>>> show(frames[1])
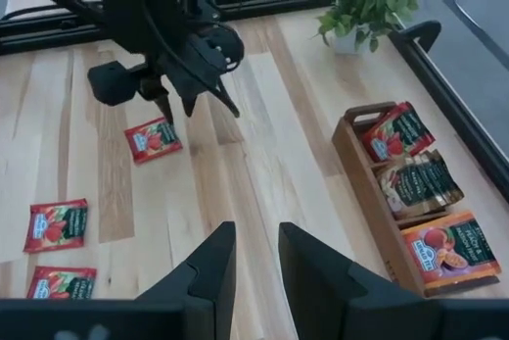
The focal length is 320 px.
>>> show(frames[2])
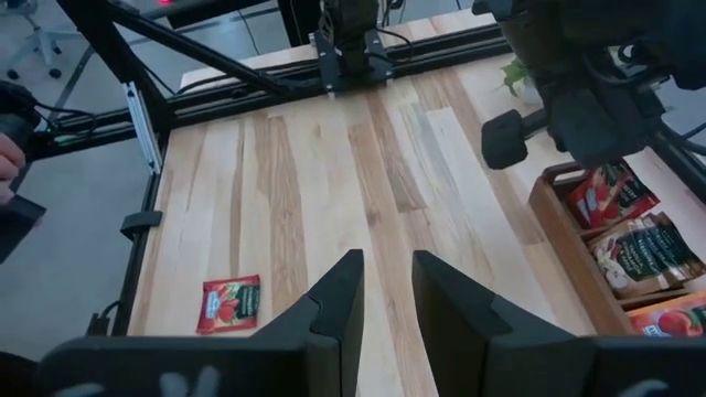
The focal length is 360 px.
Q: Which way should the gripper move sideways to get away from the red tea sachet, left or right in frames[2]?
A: right
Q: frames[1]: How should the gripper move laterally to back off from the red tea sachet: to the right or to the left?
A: right
